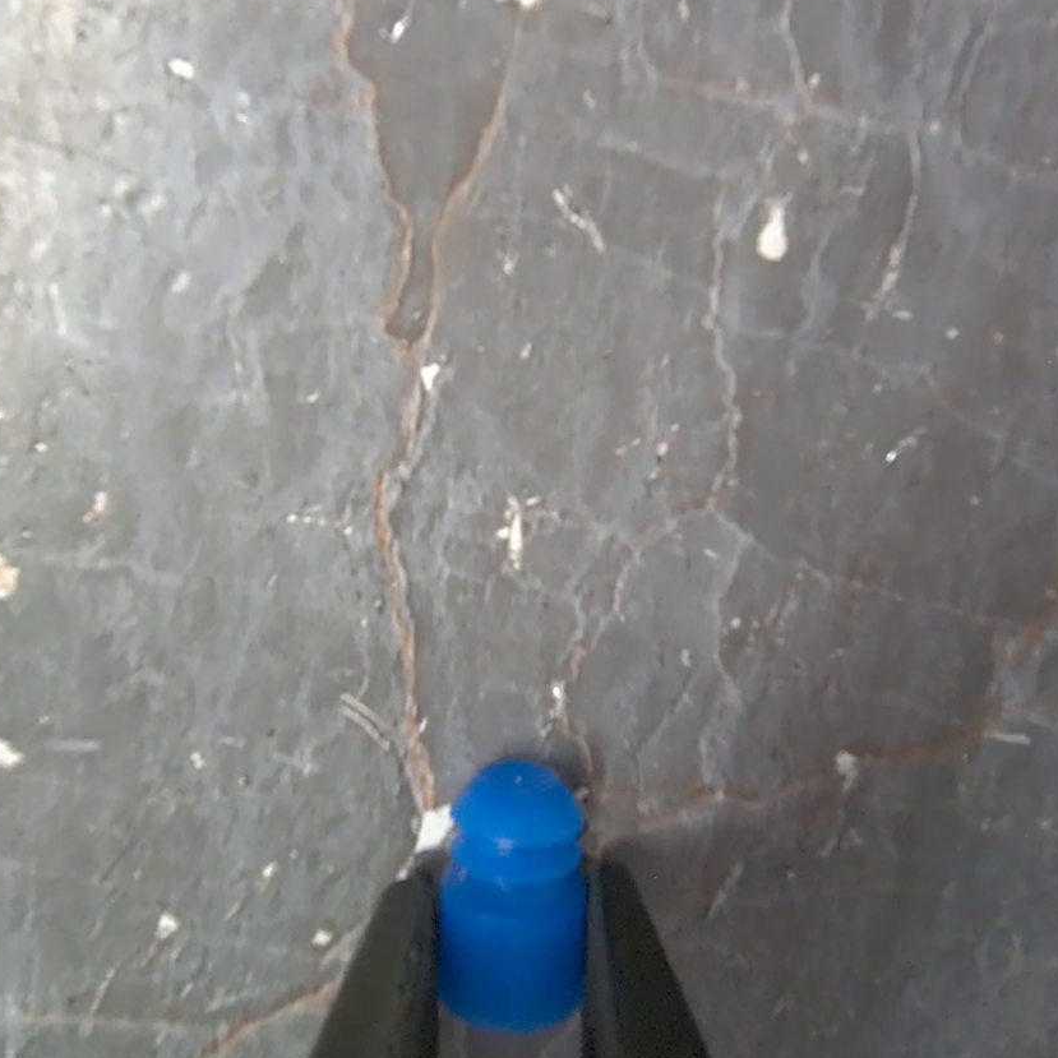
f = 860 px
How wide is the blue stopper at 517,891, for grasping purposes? 1.5 centimeters
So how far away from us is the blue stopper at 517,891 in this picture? 9.0 centimeters
